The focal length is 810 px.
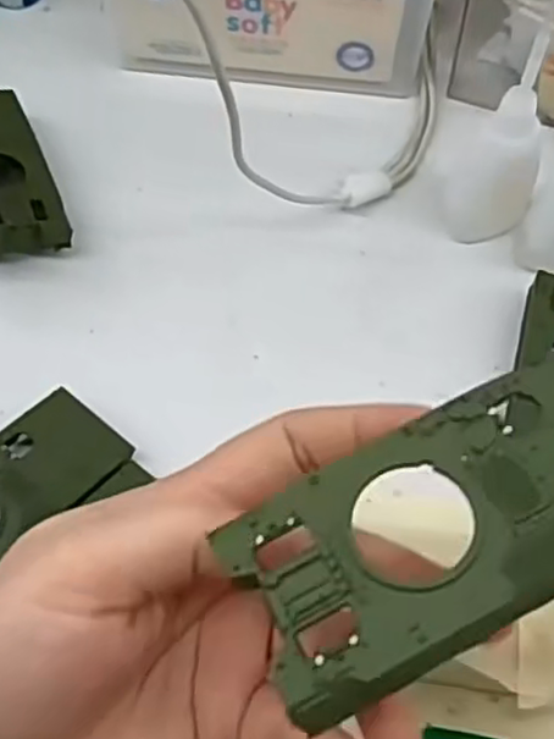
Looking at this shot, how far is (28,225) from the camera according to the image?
0.370m

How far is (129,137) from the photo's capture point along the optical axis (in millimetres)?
469

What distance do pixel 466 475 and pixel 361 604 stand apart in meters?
0.036

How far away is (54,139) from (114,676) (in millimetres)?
342

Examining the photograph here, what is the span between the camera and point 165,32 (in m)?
0.438

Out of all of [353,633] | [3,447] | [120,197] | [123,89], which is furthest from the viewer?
[123,89]

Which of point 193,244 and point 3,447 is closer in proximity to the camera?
point 3,447

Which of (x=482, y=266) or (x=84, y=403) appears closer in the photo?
(x=84, y=403)

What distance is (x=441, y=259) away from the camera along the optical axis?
401 mm

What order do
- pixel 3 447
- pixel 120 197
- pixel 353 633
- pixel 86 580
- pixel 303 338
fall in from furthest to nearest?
1. pixel 120 197
2. pixel 303 338
3. pixel 3 447
4. pixel 86 580
5. pixel 353 633

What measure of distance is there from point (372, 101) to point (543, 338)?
186 millimetres

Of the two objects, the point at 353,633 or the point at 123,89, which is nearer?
the point at 353,633

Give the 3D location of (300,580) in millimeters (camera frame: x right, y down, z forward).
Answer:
(5, 44, 172)

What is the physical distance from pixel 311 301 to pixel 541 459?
21.5 centimetres

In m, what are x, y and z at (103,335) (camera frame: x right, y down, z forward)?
(-0.079, -0.016, 0.371)

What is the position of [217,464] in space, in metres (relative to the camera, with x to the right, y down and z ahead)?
(-0.016, 0.026, 0.221)

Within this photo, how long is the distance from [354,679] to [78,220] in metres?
0.301

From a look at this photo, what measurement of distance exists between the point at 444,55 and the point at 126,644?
381 millimetres

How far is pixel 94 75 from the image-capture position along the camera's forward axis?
1.605 ft

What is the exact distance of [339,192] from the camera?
1.312ft

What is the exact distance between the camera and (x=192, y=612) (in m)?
0.219

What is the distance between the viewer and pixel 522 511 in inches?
6.77

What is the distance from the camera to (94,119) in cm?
47.9
